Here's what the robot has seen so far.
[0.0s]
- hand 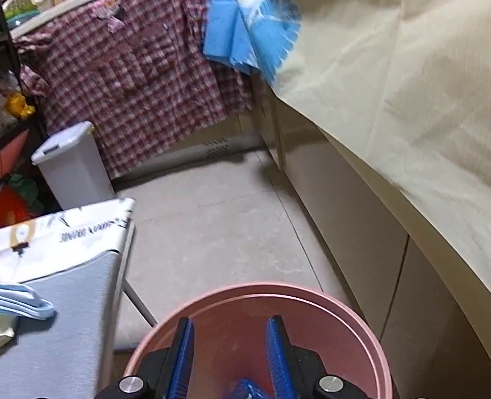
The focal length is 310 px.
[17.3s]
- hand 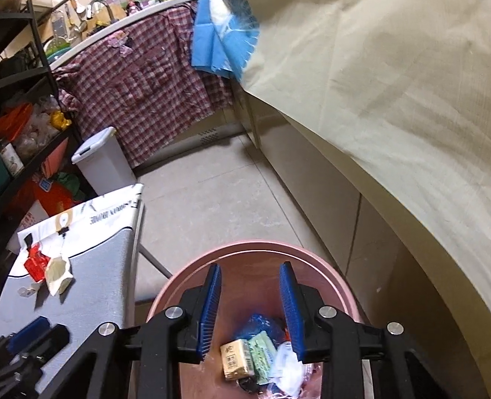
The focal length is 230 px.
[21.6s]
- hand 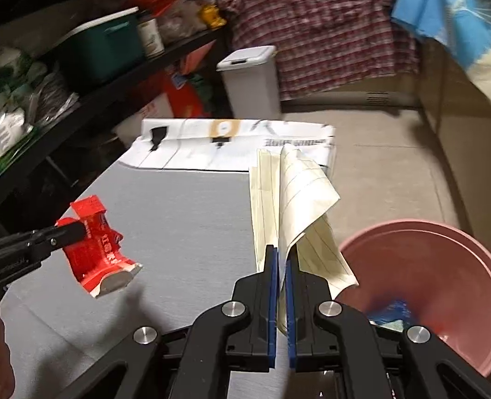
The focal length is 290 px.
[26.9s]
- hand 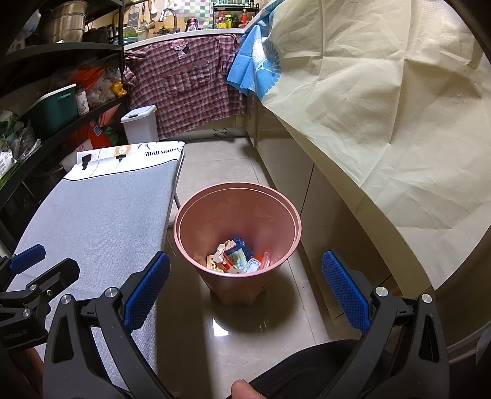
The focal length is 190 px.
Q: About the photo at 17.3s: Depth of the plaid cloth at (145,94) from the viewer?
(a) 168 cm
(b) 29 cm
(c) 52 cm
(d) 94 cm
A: d
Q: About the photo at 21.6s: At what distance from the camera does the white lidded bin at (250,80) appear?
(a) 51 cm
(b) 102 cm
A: b
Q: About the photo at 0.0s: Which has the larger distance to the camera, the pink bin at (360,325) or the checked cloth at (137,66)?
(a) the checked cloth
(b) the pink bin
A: a
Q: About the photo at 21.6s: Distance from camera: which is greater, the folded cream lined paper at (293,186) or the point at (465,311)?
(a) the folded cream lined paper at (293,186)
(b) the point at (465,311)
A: b
